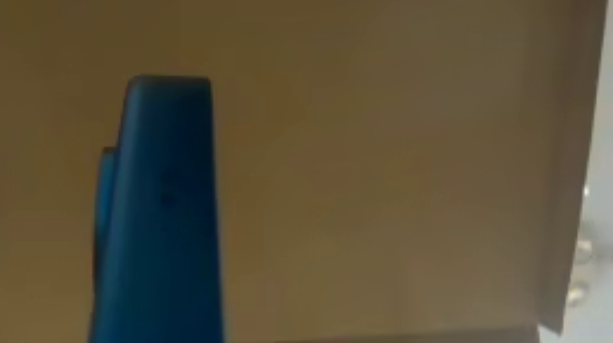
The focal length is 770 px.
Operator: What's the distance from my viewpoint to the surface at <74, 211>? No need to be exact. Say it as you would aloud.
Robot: thirty-six inches
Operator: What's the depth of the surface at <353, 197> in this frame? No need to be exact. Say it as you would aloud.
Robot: thirty-seven inches
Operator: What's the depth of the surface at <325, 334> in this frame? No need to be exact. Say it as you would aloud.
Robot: forty-one inches
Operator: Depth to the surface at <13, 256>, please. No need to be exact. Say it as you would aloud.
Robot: thirty-seven inches
